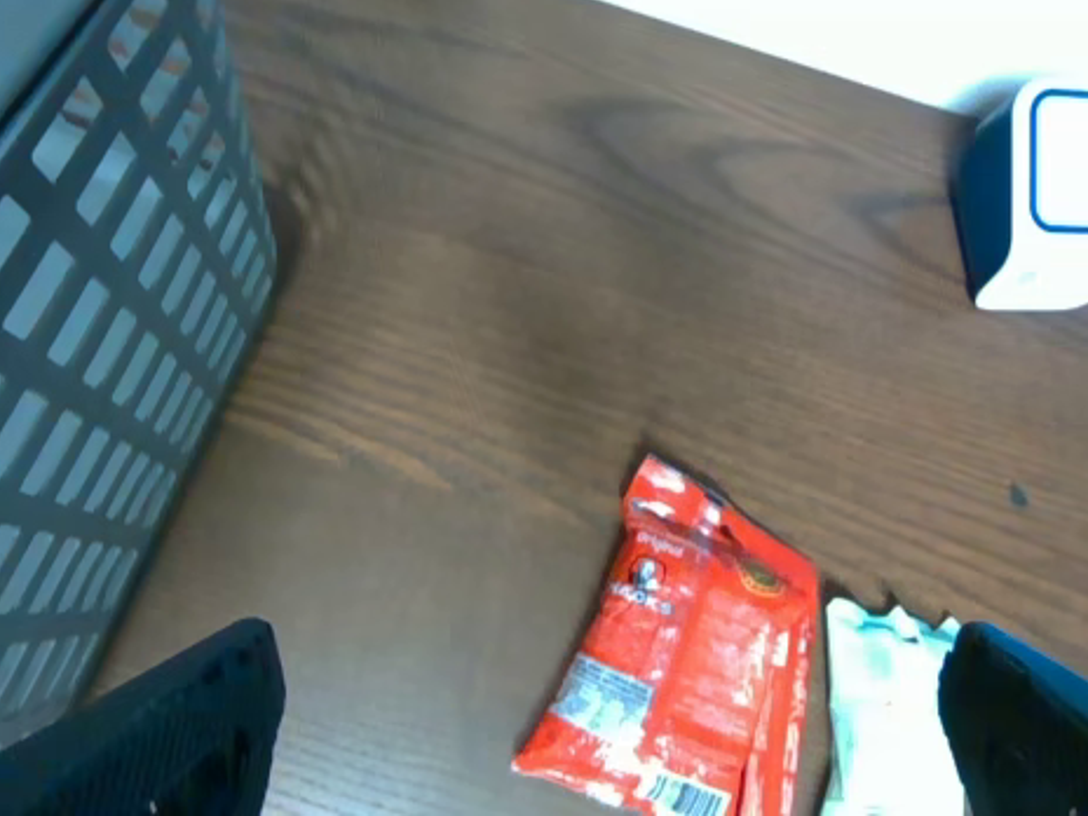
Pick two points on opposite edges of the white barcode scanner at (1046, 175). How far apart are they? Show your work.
Physical size ≈ 14.1 cm
Opposite edges: (1046, 80), (1046, 310)
Size in the image = 310 − 80 = 230 px
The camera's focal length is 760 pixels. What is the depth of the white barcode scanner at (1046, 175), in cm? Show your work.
Depth = focal length × physical size / size in the image = 760 × 14.1 / 230 = 46.6 cm
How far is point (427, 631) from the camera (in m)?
0.39
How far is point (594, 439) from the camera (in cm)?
43.3
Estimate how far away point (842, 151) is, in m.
0.52
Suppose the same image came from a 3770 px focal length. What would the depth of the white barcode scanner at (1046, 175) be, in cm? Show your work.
Depth = focal length × physical size / size in the image = 3770 × 14.1 / 230 = 231.1 cm
